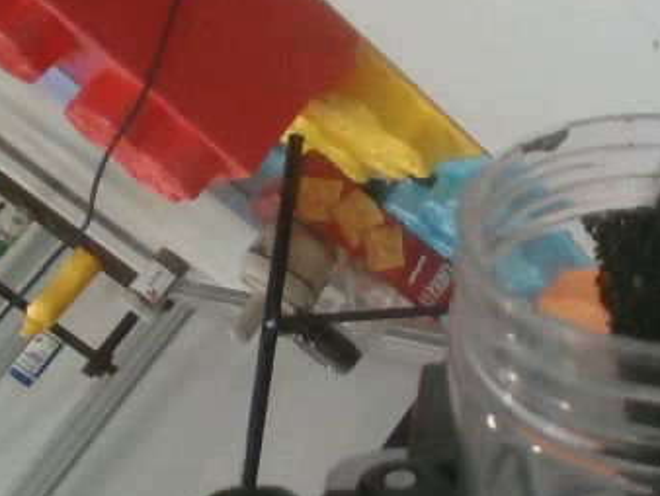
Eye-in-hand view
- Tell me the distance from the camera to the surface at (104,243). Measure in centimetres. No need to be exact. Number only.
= 215
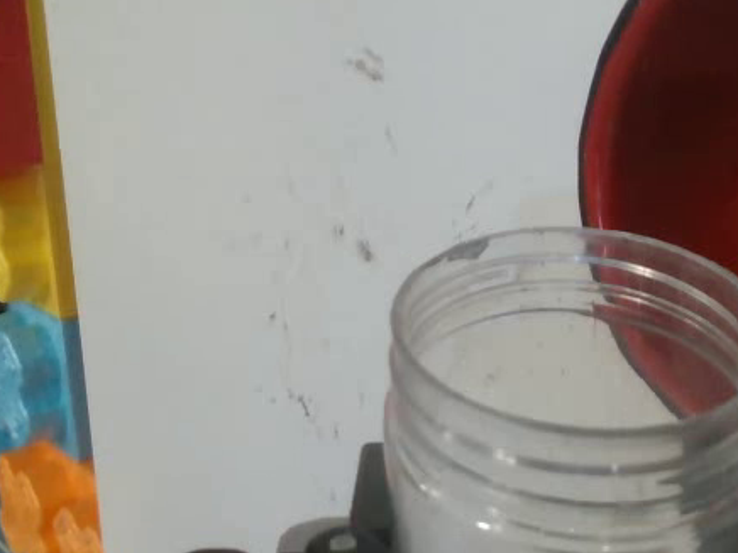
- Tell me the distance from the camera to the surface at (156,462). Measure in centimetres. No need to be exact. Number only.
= 64
